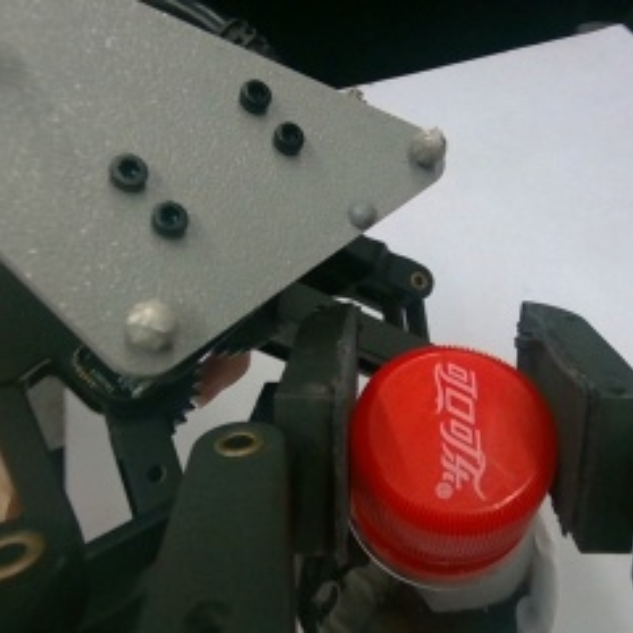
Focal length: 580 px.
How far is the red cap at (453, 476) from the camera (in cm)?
8.1
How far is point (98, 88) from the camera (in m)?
0.070
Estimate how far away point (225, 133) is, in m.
0.079
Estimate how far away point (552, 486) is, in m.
0.085
